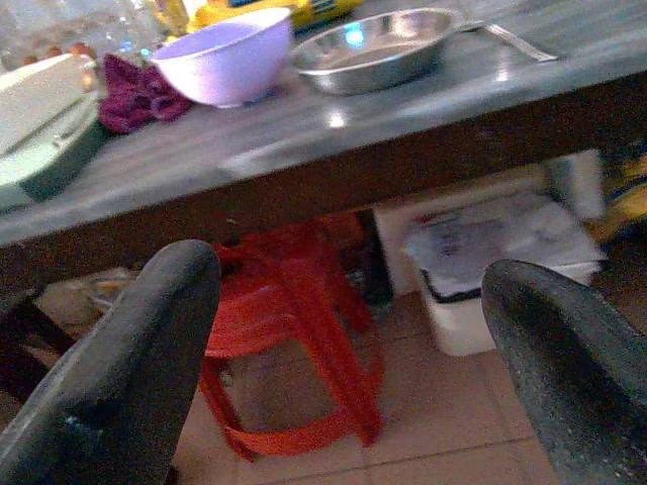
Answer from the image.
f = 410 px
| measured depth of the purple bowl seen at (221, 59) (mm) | 364 |
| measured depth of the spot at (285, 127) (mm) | 368 |
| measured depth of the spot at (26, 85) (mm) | 450 |
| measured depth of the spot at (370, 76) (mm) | 342 |
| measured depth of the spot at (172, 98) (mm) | 465 |
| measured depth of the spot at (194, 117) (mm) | 453 |
